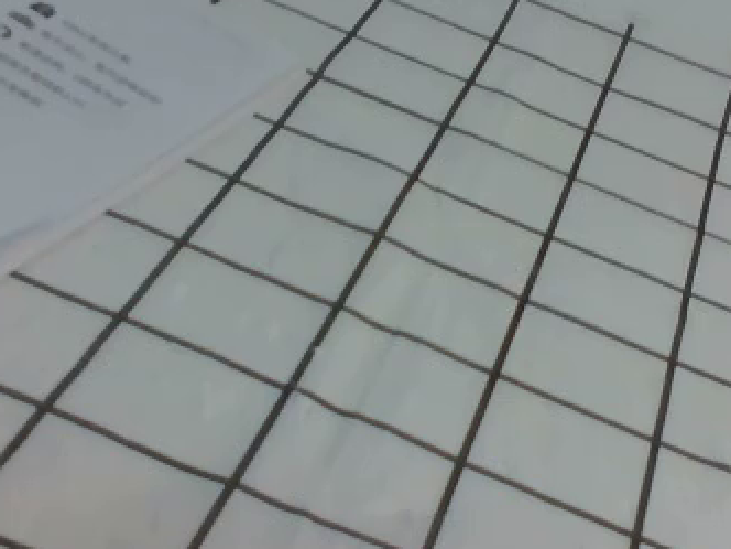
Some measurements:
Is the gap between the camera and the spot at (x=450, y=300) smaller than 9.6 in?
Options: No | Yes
No
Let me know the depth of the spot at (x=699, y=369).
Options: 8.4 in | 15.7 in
15.7 in
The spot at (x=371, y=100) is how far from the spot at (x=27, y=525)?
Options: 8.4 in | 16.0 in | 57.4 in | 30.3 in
8.4 in
